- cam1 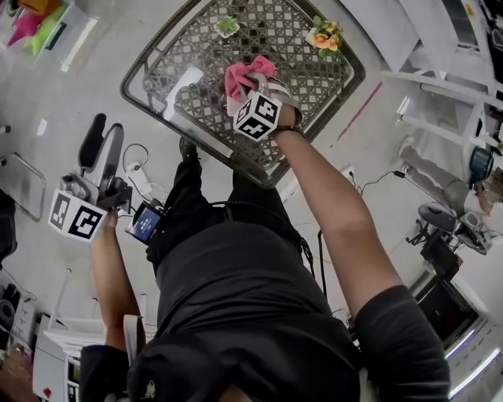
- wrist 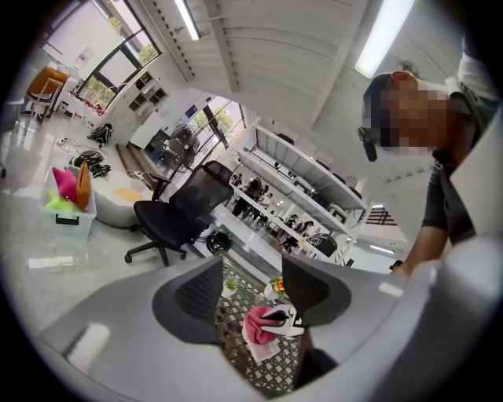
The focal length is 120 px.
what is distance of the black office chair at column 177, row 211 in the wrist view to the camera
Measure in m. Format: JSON {"result_m": 1.10}
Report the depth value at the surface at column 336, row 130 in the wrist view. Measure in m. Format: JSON {"result_m": 1.67}
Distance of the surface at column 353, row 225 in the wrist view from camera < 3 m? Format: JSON {"result": true}
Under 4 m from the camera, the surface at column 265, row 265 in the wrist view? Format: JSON {"result": true}
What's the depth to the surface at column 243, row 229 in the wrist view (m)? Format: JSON {"result_m": 1.62}
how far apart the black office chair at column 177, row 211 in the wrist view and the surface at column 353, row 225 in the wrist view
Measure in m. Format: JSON {"result_m": 2.21}
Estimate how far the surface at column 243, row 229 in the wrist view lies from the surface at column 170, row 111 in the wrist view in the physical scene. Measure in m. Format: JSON {"result_m": 4.03}
